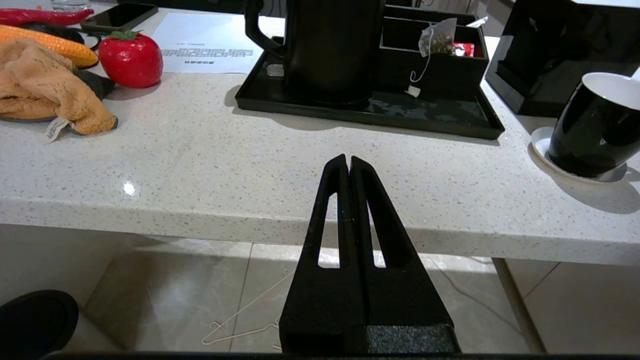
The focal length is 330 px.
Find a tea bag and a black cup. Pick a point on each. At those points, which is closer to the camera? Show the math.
Tea bag: pixel (438, 39), depth ≈ 45.9 cm
Black cup: pixel (595, 130), depth ≈ 34.5 cm
Depths: 34.5 < 45.9
Closer: black cup
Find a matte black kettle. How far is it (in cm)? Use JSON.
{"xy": [329, 44], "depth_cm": 40.4}
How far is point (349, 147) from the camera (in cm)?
38.7
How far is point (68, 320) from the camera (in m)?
0.705
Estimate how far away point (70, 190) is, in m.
0.299
